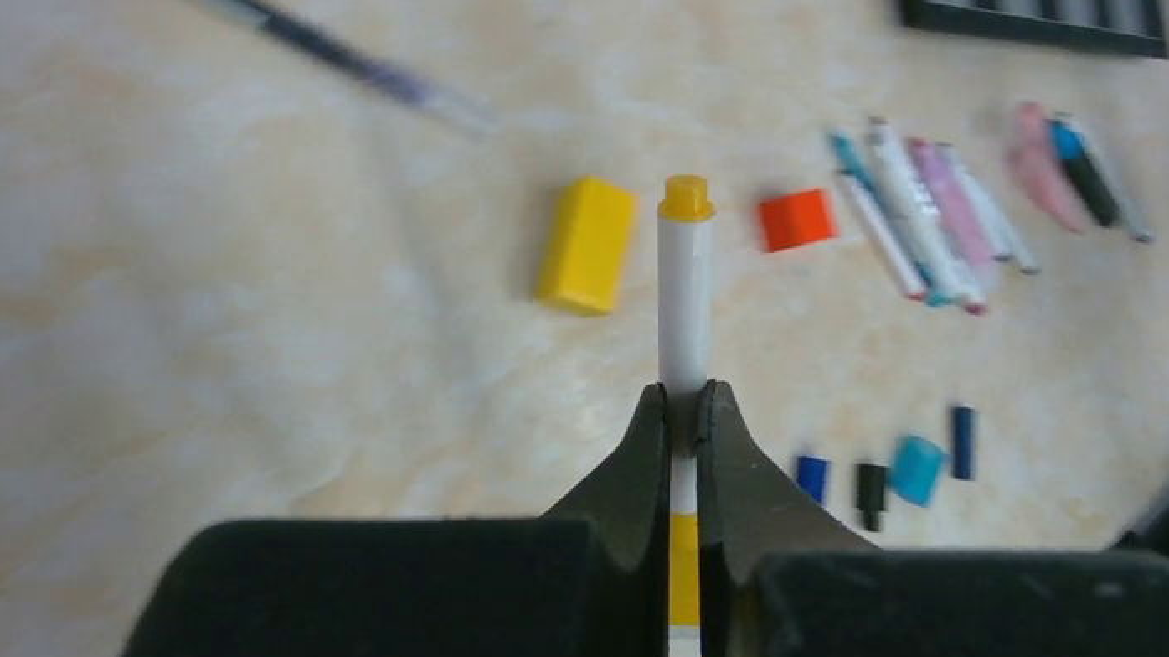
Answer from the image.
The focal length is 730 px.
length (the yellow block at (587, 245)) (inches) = 2.1
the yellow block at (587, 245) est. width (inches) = 1.2
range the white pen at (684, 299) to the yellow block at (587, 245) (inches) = 6.3
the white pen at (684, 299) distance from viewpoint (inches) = 4.9
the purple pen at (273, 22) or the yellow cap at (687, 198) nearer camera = yellow cap
